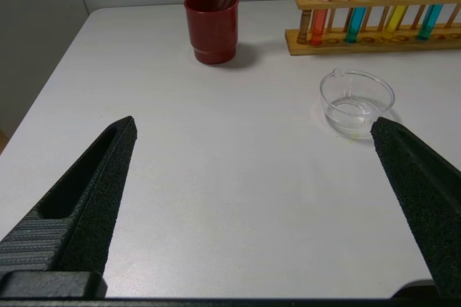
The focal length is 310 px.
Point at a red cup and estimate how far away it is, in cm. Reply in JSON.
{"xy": [212, 23], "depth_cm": 43.6}
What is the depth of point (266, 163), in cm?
35.4
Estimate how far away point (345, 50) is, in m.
0.499
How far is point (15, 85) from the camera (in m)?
0.841
